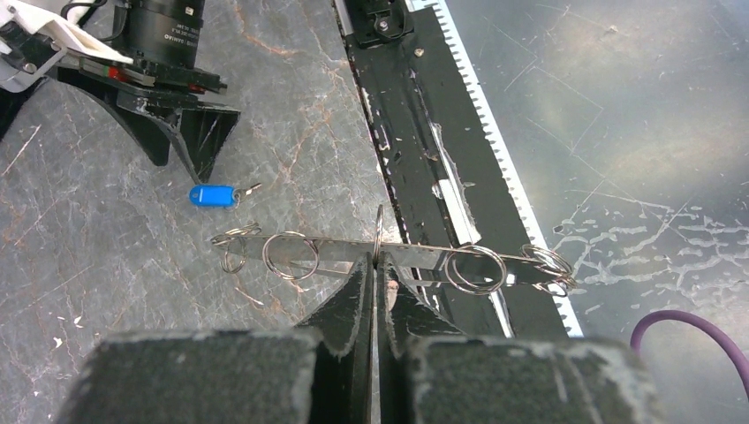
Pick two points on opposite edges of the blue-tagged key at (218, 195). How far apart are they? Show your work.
Real size: about 6.0 cm
Edge pixels: (189, 196), (249, 195)
Apparent size = sqrt((249 - 189)^2 + (196 - 195)^2) = 60 px
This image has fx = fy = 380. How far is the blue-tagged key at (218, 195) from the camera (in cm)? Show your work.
Distance = focal length * real size / apparent size = 380 * 6.0 / 60 = 38.0 cm
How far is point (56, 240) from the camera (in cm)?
39.9
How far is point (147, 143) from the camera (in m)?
0.350
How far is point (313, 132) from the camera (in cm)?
42.1
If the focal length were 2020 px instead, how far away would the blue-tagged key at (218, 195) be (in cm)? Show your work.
Distance = focal length * real size / apparent size = 2020 * 6.0 / 60 = 202.0 cm
